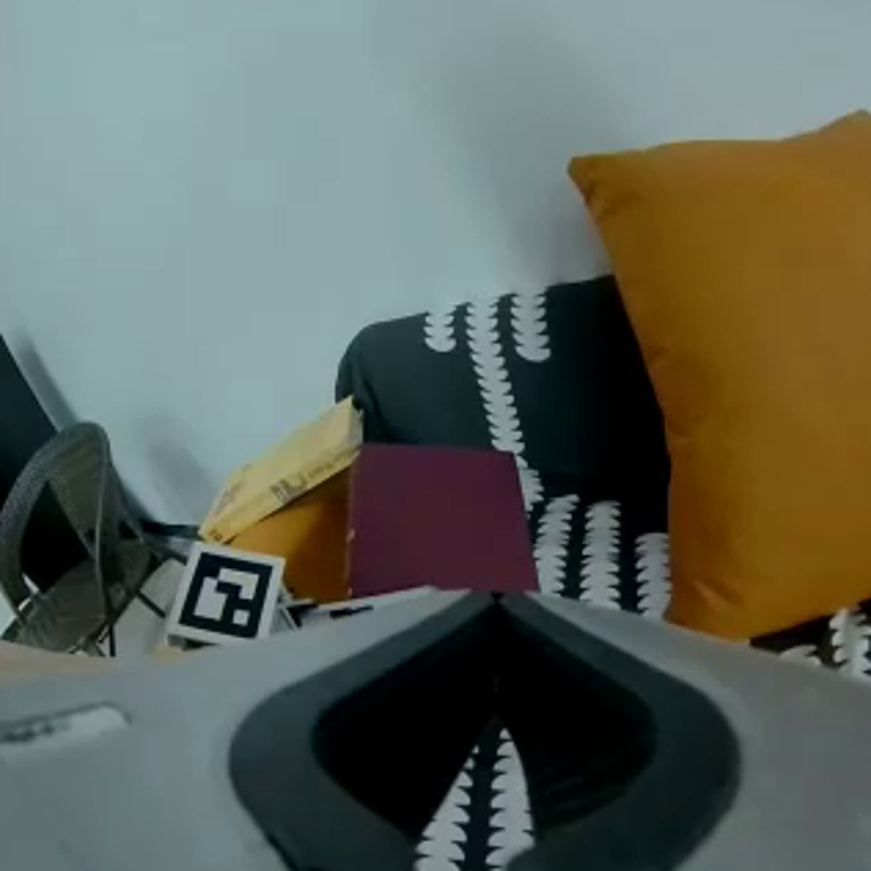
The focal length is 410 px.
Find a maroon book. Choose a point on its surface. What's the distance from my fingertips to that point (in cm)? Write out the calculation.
Where the fingertips would meet: pixel (470, 579), depth ≈ 10.7 cm
Maroon book: pixel (435, 517), depth ≈ 36.1 cm
Ahead = object depth - fingertip depth = 36.1 - 10.7 = 25.4 cm
Right of the fingertips ≈ -4.8 cm
Down from the fingertips ≈ 6.7 cm
Straight-line distance = √(ahead² + right² + down²) = √(25.4² + (-4.8)² + 6.7²) = 26.7 cm
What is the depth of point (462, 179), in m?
0.512
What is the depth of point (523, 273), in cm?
56.2
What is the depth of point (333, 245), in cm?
59.8
